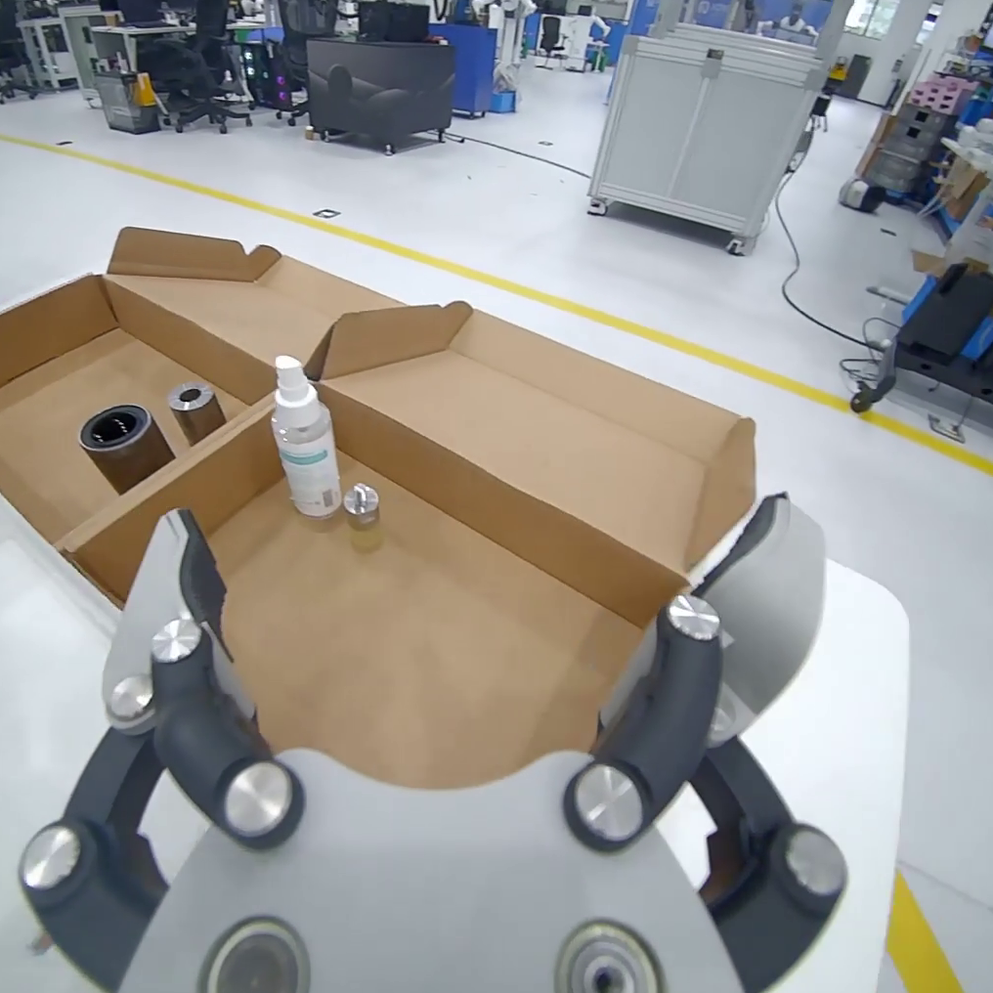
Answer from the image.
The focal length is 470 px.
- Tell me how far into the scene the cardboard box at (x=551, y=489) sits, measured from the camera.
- 0.335m from the camera.
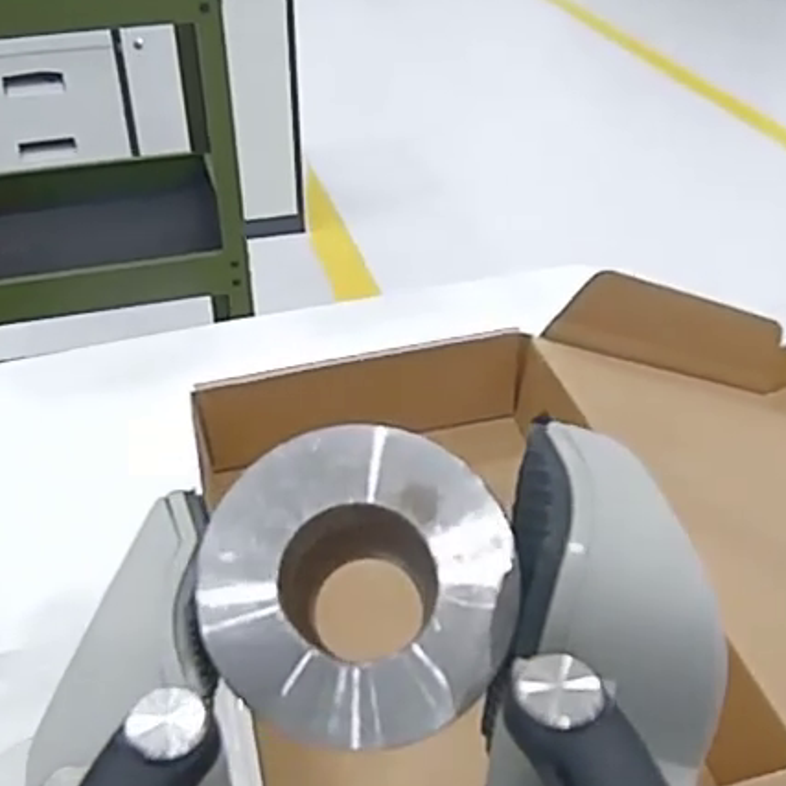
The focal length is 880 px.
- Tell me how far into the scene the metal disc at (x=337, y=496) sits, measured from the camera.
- 0.107m from the camera.
